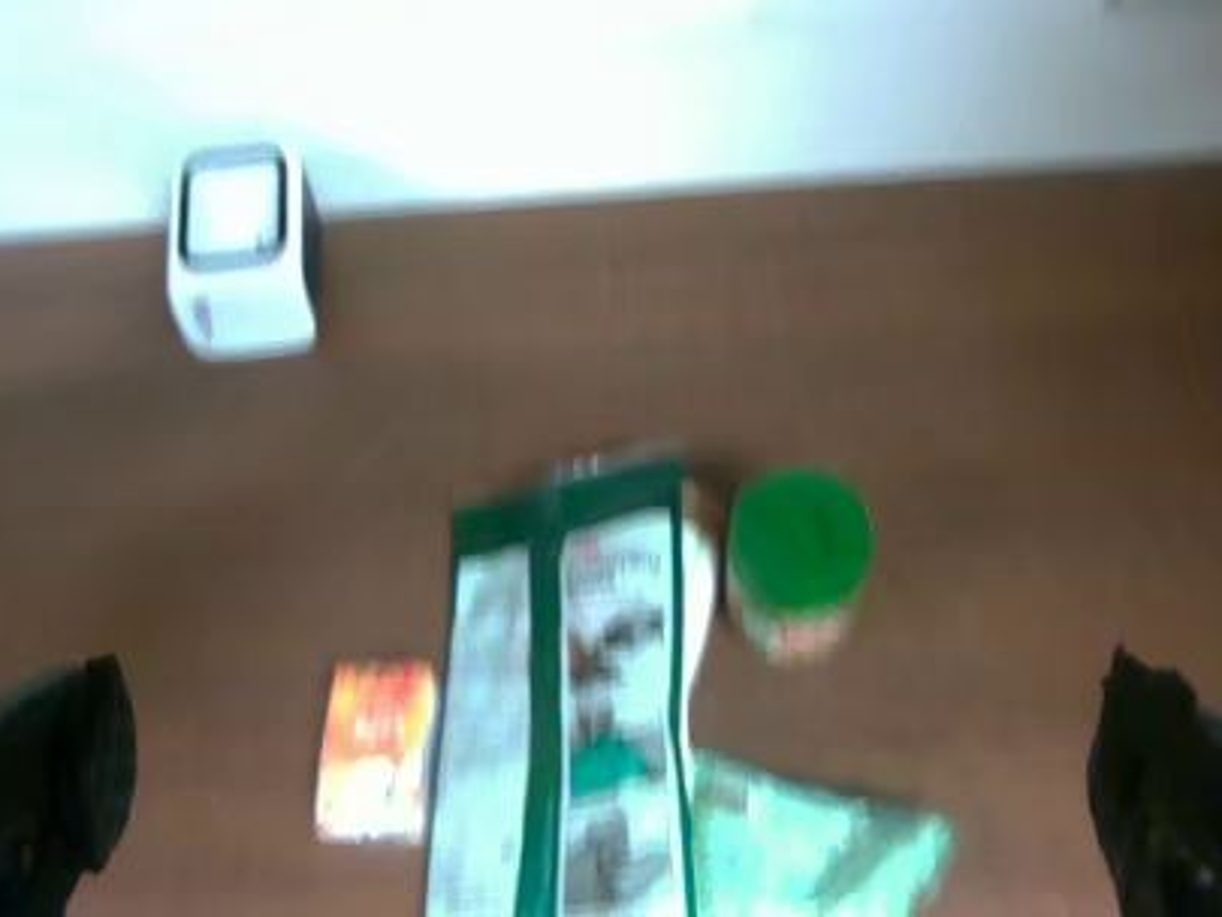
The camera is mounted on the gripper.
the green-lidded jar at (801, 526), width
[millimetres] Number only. 63
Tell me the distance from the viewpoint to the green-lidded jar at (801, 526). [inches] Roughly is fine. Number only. 18
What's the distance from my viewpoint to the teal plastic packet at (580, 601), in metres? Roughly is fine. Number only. 0.49
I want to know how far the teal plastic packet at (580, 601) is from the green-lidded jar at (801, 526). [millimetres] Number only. 115
